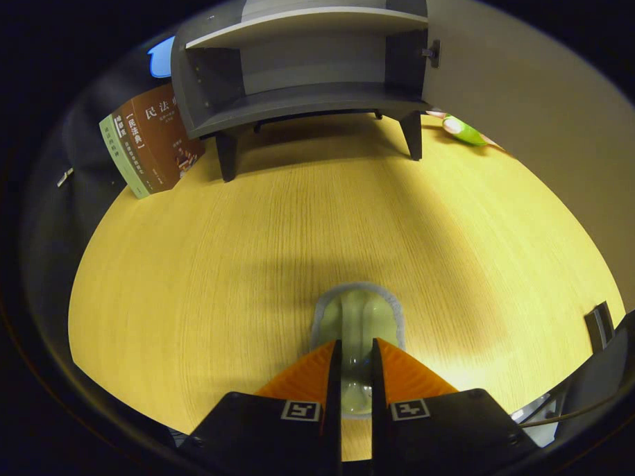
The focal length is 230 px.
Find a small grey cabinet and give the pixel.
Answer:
(306,69)

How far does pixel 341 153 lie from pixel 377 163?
72 mm

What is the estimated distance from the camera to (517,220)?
0.749 feet

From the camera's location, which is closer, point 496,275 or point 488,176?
point 496,275

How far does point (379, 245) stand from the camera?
0.23 m

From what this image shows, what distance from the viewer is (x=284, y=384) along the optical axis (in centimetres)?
8.8

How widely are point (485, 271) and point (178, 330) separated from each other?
338mm

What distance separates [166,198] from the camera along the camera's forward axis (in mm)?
369

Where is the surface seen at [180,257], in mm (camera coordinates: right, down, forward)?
(-182, 25, 261)

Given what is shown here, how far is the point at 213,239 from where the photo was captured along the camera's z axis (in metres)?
0.27

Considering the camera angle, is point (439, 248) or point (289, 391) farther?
point (439, 248)

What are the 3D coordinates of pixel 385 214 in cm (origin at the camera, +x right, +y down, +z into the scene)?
(8.0, -3.3, 26.0)

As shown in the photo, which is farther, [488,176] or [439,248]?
[488,176]

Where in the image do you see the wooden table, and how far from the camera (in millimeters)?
[352, 221], 258 millimeters

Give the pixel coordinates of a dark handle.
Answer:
(597, 327)

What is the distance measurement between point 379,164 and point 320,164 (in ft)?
0.30

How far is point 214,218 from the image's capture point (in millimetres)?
297

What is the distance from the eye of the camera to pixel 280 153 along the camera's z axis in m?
0.40

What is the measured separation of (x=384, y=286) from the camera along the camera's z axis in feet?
0.65

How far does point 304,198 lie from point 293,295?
15.2cm
